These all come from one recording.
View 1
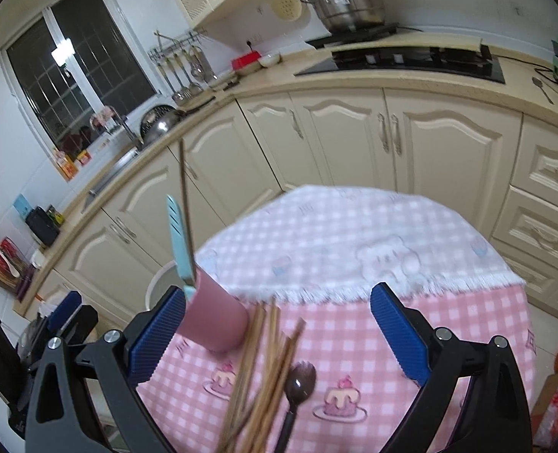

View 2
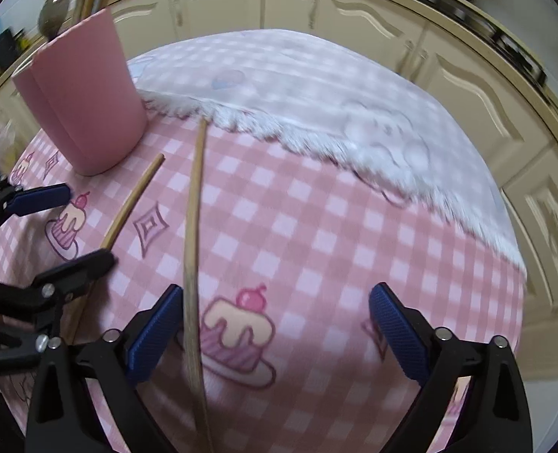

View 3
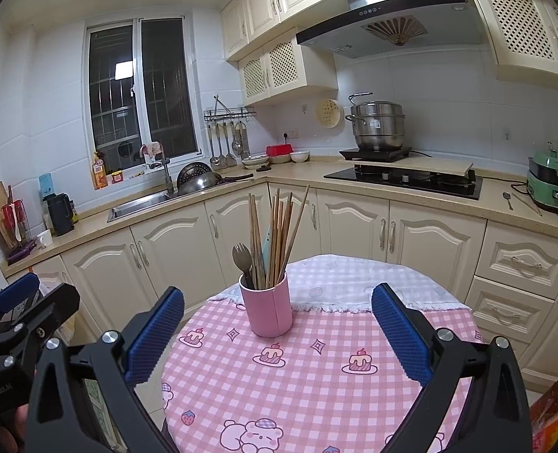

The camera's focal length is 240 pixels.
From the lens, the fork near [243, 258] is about 0.404 metres away.
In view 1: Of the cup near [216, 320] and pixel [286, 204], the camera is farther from pixel [286, 204].
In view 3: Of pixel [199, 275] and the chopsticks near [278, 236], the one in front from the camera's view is the chopsticks near [278, 236].
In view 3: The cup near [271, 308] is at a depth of 0.363 metres.
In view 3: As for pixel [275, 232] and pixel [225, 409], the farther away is pixel [275, 232].
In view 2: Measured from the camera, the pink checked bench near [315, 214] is 0.134 metres away.
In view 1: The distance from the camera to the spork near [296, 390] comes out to 0.206 metres.
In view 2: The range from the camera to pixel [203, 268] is 0.118 metres.
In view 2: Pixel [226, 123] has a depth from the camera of 0.155 metres.
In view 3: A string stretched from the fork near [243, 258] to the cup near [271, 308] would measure 0.099 metres.
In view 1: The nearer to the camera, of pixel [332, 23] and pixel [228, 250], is pixel [228, 250].
